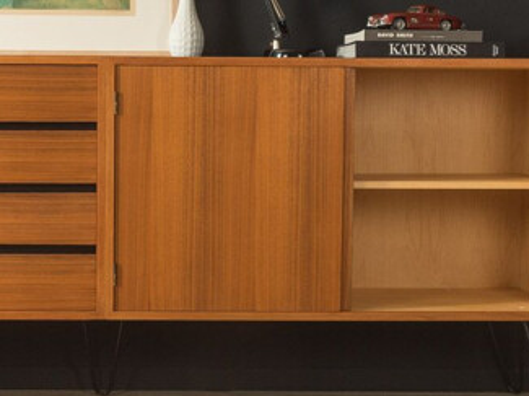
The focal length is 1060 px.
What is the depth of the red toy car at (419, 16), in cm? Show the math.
Edge pixels: (366, 21), (461, 21)
Actual size: about 24.8 cm
Apparent size = 461 - 366 = 95 px
Distance from the camera = focal length * actual size / apparent size = 1060 * 24.8 / 95 = 276.7 cm
